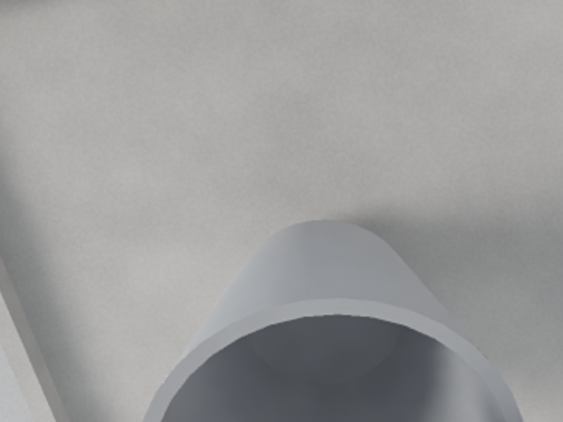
1. Compute the depth of the cup at (352, 390) in camera coordinates. In millimeters, please.
212 mm.
2. The cup at (352, 390) to the surface at (149, 278), how far? In millimeters, please.
64 mm.
3. I want to know how far the surface at (152, 0) is from the camera. In millimeters, please.
192 mm.
4. Could you estimate how far the surface at (182, 204) is from the camera? In millimeters, please.
207 mm.
5. Tell me the distance between the surface at (210, 171) and the surface at (138, 165). In millimeters, please.
18 mm.
6. Estimate the camera's range to the surface at (64, 11). In millimeters, please.
193 mm.
7. How far is the surface at (182, 204) from the surface at (64, 11)? In millimeters, please.
54 mm.
8. Does the surface at (140, 197) fall at a range of less than 400 mm from the camera?
Yes.
